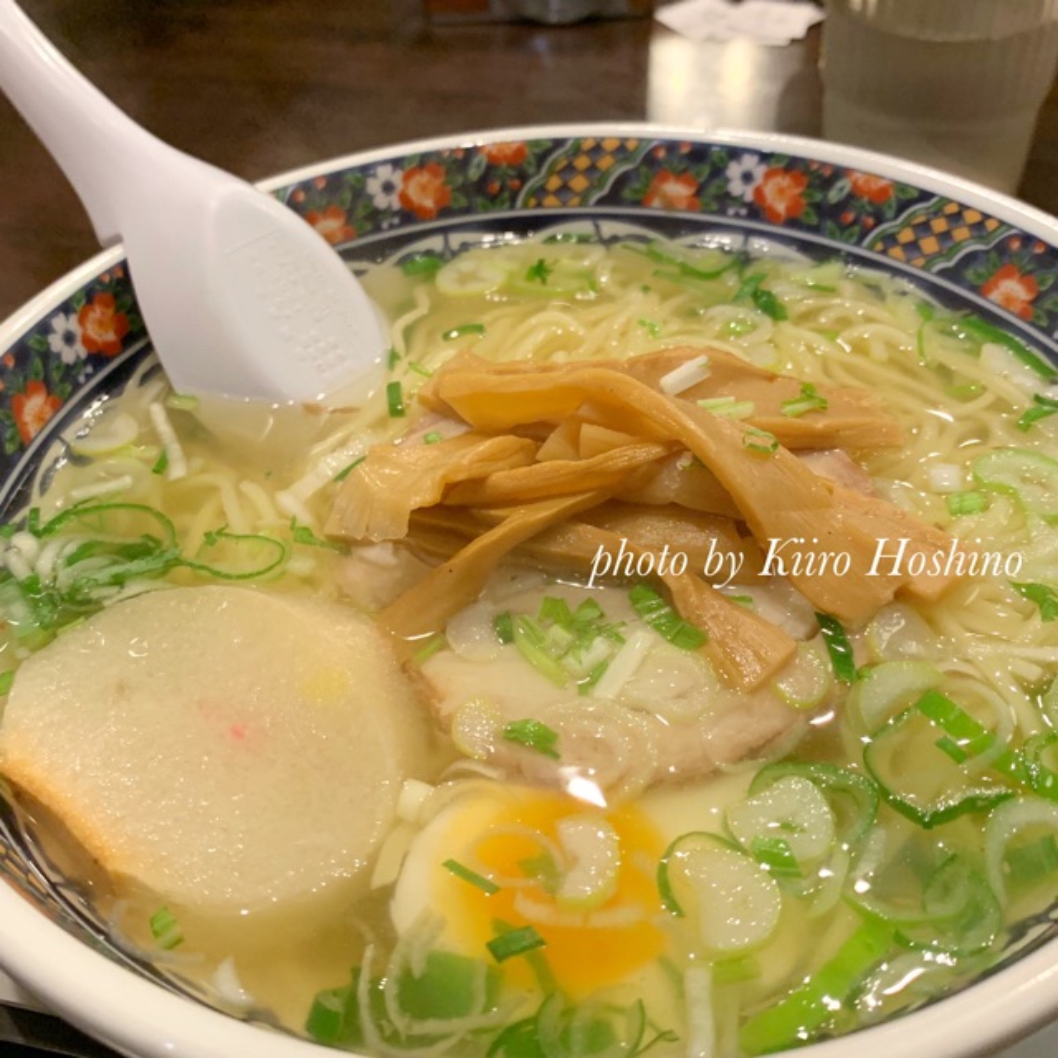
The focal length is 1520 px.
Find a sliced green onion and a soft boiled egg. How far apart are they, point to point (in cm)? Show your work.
Sliced green onion: pixel (926, 767), depth ≈ 25.2 cm
Soft boiled egg: pixel (538, 886), depth ≈ 24.3 cm
Gap across the image ≈ 6.7 cm
Depth gap = 25.2 − 24.3 = 0.9 cm
Distance = √(gap across the image² + depth gap²) = √(6.7² + 0.9²) = 6.8 cm
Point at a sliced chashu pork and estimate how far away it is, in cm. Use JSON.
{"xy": [604, 721], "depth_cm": 25.9}
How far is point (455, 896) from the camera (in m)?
0.242
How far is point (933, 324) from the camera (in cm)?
33.7
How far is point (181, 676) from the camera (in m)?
0.262
